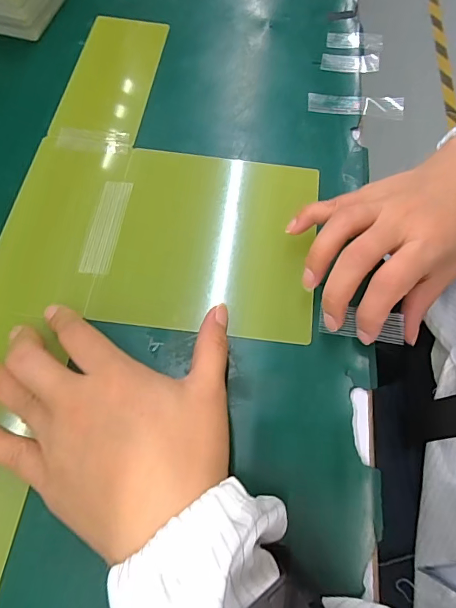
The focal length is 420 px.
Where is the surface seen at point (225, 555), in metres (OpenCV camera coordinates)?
(0.000, 0.091, 0.169)

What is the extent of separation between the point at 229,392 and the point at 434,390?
0.21 m

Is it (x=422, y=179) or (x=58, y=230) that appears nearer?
(x=422, y=179)

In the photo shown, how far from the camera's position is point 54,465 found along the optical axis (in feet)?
0.70

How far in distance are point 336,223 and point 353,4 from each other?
0.916 feet

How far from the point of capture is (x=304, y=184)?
300 mm

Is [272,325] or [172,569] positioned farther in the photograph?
[272,325]

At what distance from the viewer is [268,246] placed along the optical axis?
28.7 cm

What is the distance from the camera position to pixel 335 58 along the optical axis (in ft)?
1.12

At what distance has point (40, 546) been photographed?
0.24m

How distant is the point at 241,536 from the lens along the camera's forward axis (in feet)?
0.57

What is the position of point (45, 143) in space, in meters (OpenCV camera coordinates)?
(-0.136, -0.122, 0.312)

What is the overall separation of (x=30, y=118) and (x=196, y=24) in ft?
0.55

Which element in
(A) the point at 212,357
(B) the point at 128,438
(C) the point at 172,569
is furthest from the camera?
(A) the point at 212,357

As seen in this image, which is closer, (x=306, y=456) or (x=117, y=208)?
(x=306, y=456)

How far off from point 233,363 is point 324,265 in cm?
8.2

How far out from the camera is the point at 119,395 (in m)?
0.21

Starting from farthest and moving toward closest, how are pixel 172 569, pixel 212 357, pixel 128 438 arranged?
pixel 212 357 > pixel 128 438 > pixel 172 569

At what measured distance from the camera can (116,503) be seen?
191 millimetres

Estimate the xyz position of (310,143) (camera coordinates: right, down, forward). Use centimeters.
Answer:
(6.6, -12.8, 31.4)

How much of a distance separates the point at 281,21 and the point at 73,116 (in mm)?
210

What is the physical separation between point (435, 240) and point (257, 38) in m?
0.26

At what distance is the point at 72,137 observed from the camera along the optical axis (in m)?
0.31
